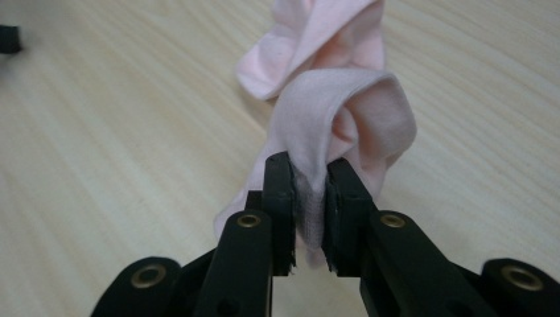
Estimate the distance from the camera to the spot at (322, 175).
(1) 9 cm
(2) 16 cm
1
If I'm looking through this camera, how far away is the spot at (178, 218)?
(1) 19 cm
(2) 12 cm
1
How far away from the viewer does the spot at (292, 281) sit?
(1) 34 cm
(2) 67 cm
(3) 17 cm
3
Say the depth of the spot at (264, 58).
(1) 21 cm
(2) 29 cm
1
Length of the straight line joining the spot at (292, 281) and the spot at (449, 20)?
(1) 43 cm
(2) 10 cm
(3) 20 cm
3
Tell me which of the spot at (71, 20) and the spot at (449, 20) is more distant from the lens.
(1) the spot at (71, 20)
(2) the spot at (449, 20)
1
